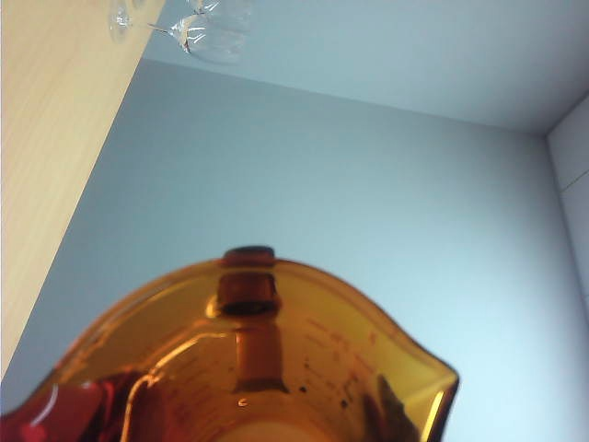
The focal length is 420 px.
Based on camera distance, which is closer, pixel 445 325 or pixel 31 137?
pixel 31 137

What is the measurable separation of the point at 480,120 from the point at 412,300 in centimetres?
114.4

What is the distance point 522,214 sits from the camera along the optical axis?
2036mm

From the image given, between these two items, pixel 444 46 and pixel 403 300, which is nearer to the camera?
pixel 403 300

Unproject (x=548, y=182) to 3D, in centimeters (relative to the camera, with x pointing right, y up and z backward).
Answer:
(126.8, 18.8, -214.2)

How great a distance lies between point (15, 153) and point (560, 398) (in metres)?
1.938

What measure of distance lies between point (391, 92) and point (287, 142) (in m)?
0.624

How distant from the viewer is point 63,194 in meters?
0.596

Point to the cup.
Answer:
(249,369)

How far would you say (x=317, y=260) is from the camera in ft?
5.834

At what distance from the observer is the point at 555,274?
1.899 m

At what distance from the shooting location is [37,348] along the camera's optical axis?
144.8 cm

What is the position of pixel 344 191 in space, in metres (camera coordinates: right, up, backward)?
(0.212, 0.135, -1.976)

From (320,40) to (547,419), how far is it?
6.113 feet

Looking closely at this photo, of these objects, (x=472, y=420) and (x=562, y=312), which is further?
(x=562, y=312)

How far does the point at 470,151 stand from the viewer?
219.0cm

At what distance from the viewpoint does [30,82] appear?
476mm

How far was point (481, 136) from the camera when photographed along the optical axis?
7.370 ft
